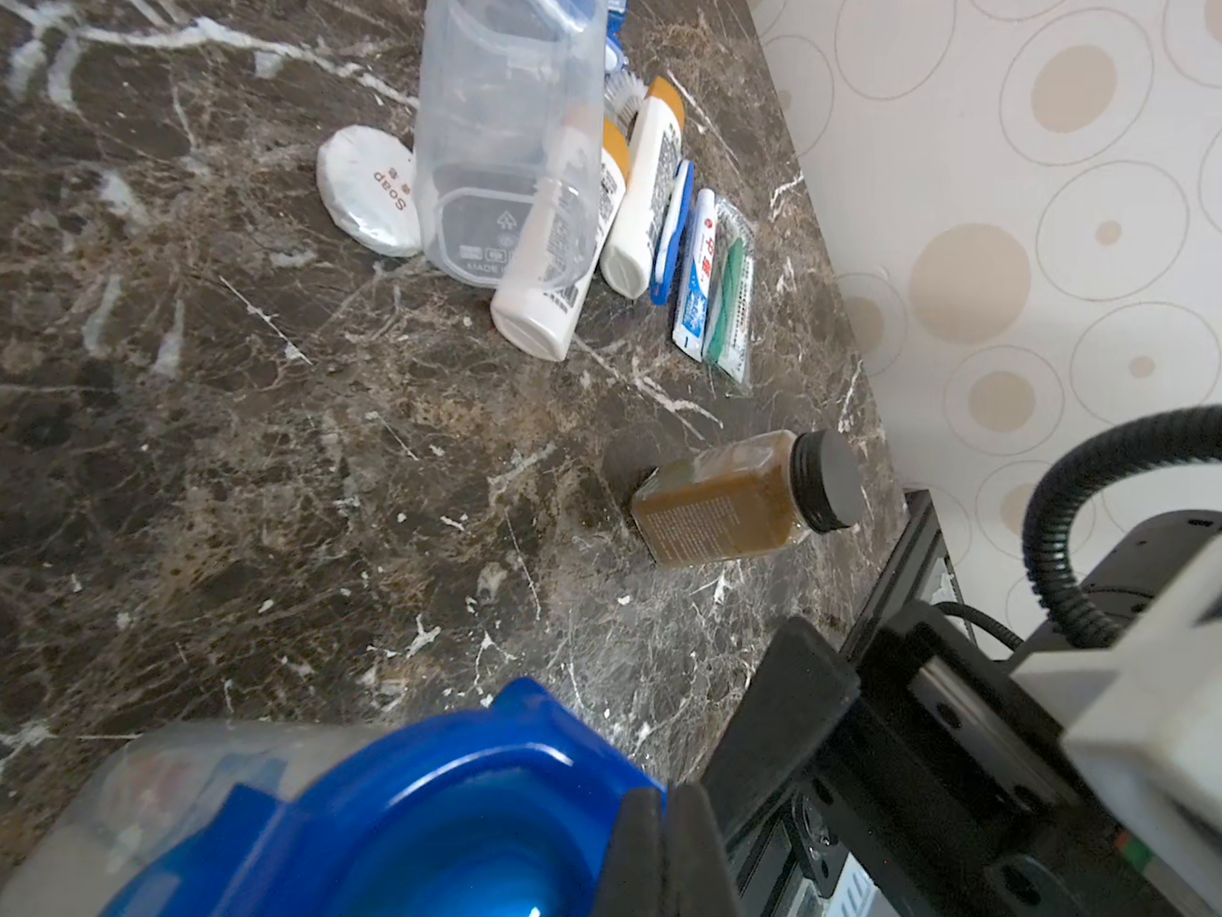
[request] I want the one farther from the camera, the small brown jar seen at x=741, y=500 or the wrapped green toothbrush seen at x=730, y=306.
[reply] the wrapped green toothbrush
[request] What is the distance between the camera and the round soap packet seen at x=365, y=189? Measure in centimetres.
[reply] 23.2 cm
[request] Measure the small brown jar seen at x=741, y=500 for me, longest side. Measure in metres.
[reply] 0.111 m
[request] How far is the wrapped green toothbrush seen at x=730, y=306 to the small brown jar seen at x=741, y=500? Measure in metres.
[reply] 0.167 m
